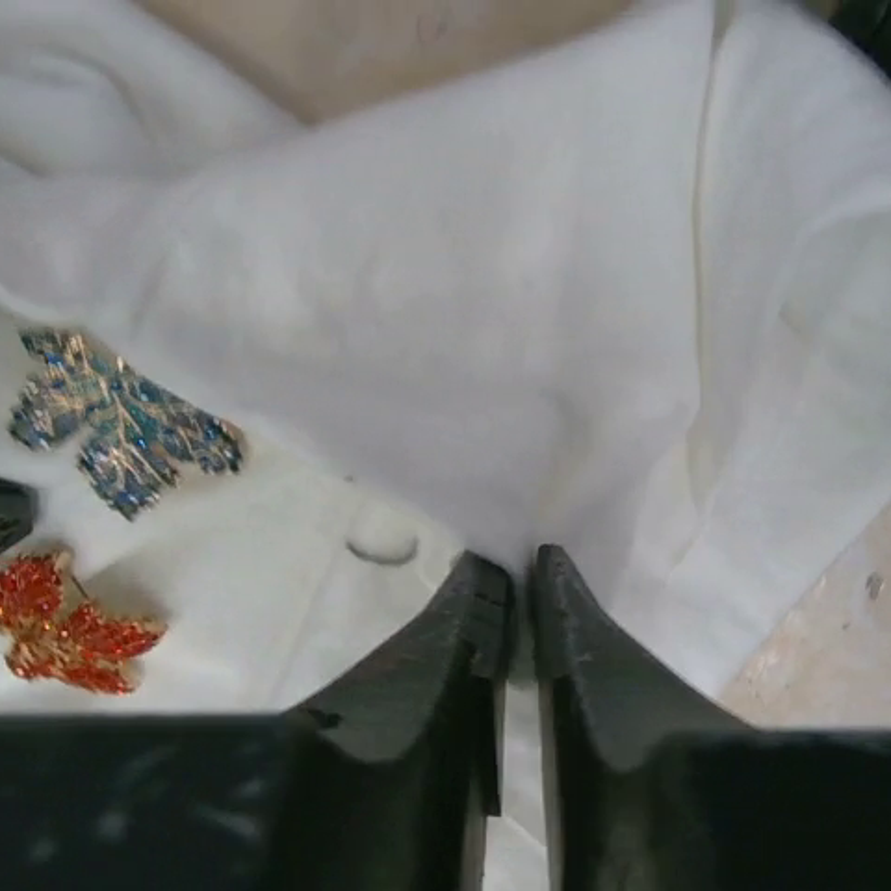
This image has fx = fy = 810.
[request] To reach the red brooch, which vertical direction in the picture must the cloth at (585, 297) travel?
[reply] Down.
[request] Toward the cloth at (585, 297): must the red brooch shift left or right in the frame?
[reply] Right.
